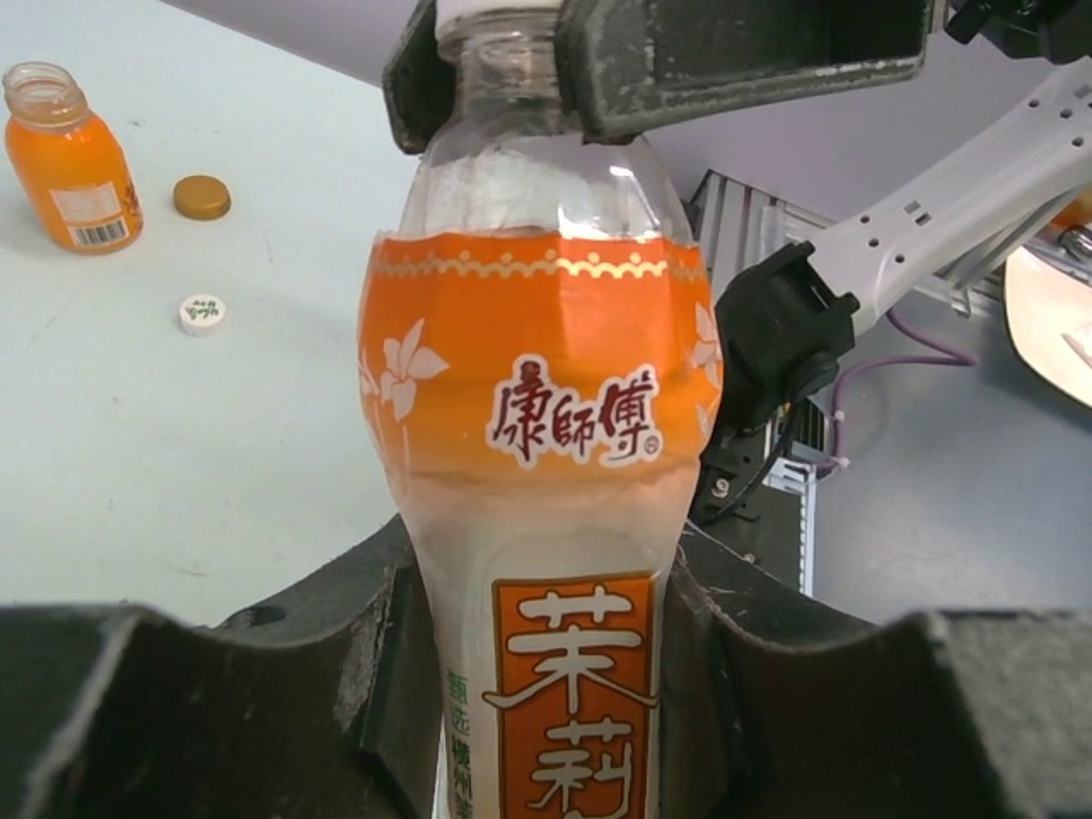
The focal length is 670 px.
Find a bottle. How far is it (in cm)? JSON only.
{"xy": [540, 350], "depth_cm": 8.3}
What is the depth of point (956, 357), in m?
0.667
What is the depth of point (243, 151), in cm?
56.5
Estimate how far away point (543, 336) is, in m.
0.083
